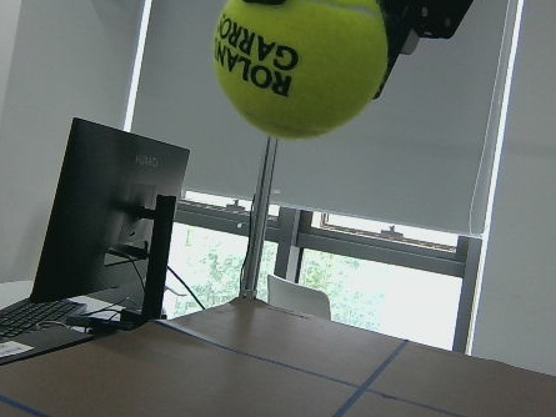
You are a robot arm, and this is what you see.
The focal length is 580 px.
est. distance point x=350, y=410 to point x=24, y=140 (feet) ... 6.0
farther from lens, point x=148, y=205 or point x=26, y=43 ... point x=26, y=43
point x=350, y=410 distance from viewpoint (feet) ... 2.7
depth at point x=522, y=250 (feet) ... 7.2
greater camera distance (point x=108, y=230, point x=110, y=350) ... point x=108, y=230
